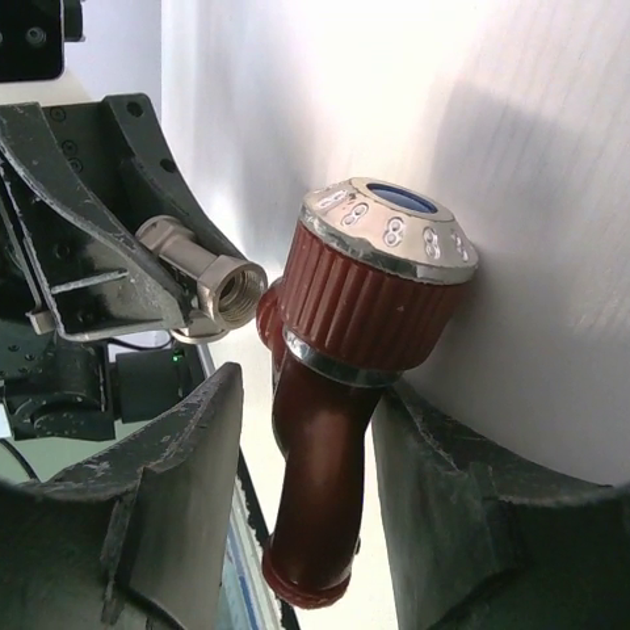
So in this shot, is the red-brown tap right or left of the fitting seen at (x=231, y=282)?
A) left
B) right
B
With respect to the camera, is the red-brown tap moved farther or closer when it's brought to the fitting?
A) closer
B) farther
B
